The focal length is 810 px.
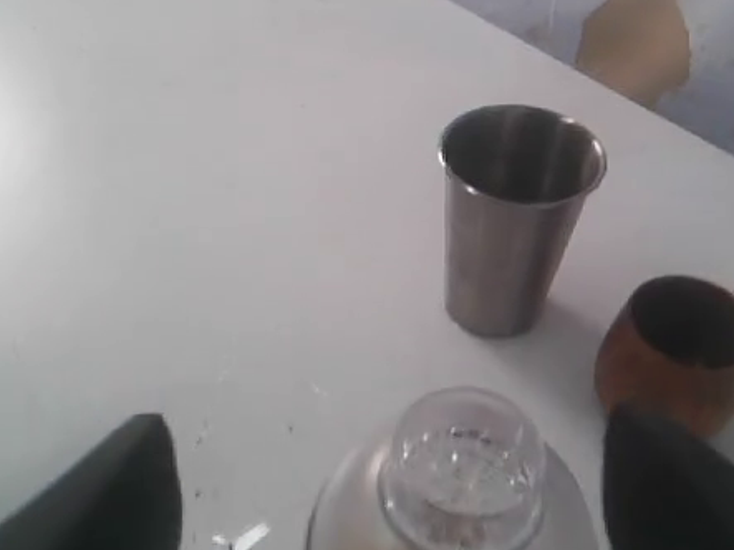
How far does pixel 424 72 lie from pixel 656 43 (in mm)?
191

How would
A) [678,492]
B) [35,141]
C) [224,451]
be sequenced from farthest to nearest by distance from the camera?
[35,141], [224,451], [678,492]

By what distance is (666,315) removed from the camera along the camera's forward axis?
0.433 meters

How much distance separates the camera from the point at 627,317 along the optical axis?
1.367ft

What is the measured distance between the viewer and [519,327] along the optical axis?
48.7cm

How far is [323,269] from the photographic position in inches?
21.04

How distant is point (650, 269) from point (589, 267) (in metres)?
0.041

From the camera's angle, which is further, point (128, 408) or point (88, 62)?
point (88, 62)

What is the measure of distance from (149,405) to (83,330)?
72mm

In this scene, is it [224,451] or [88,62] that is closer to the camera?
[224,451]

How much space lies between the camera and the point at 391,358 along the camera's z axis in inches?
19.01

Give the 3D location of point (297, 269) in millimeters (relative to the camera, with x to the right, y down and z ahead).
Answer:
(-46, -4, 534)

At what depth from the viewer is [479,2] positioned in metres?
0.781

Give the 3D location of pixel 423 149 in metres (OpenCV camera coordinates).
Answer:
(0.044, -0.097, 0.630)

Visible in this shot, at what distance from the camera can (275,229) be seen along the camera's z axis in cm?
56.0

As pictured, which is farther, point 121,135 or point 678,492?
point 121,135

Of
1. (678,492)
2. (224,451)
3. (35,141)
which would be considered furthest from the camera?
(35,141)

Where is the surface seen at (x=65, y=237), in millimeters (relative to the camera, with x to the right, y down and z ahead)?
(-201, -25, 547)

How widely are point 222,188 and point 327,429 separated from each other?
0.221 meters

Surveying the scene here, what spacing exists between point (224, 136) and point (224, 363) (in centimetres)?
22.4

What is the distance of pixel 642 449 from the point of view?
10.1 cm

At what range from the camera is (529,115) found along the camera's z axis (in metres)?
0.445

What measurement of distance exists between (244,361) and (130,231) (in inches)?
5.58
